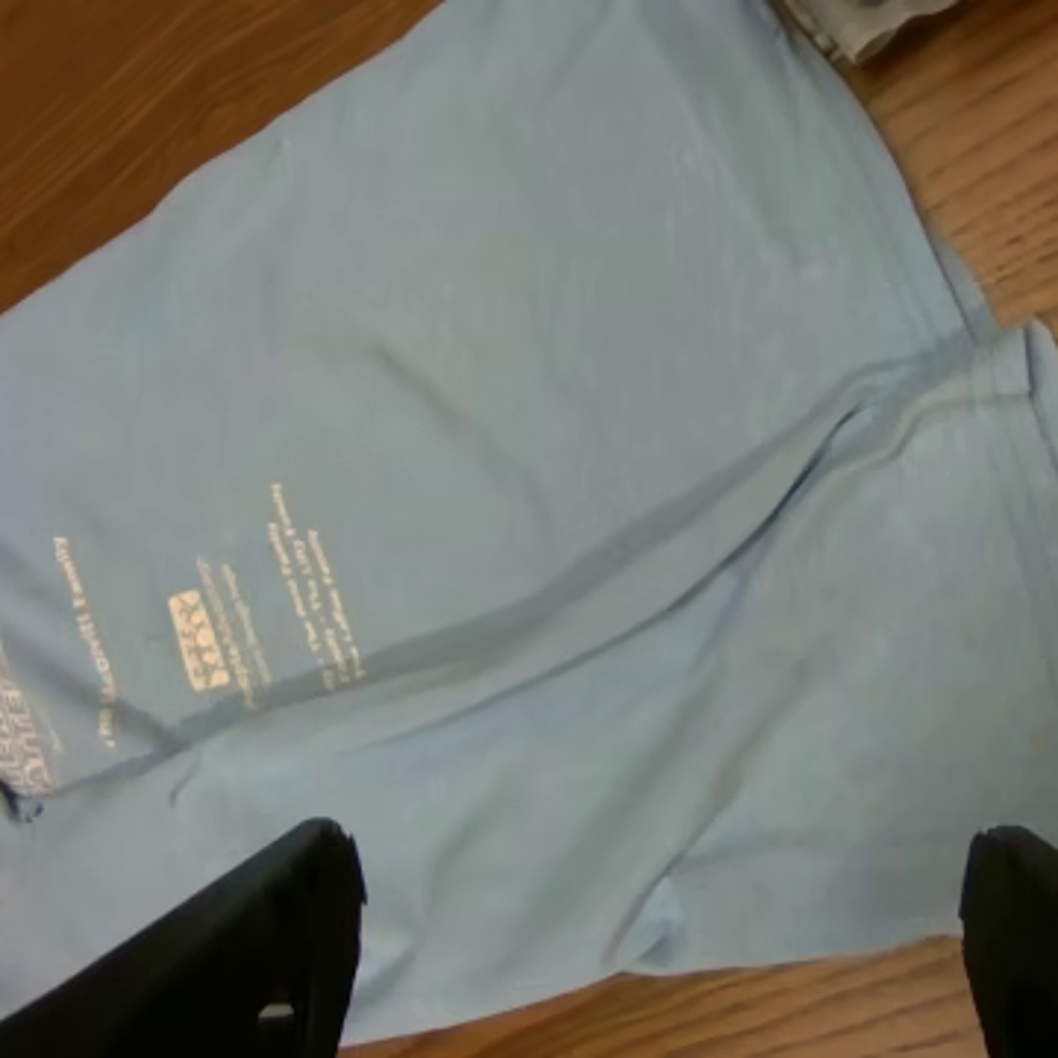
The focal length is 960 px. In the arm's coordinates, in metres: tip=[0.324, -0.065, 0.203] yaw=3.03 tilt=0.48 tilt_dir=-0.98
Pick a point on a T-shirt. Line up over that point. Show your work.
T-shirt: at (495, 515)
Going straight down, the gripper lands at: (881, 597)
Offset right in the picture ≈ -0.135 m
Offset up in the picture ≈ 0.022 m
Picture right, in the arm's axes = (cos(yaw), sin(yaw)) = (cos(3.03), sin(3.03)) = (-0.994, 0.111)
Picture up, in the arm's axes = (-sin(yaw), cos(yaw)) = (-0.111, -0.994)
Move = offset right × picture right + offset up × picture up = -0.135 × (-0.994, 0.111) + 0.022 × (-0.111, -0.994) = (0.132, -0.037) m
Goal = tip + move = (0.324, -0.065) + (0.132, -0.037) = (0.456, -0.102) m
Distance to move = √(0.132² + (-0.037)²) = 0.137 m
Lined up before moving (within 0.02 m)? 0.137 ≥ 0.02, so no
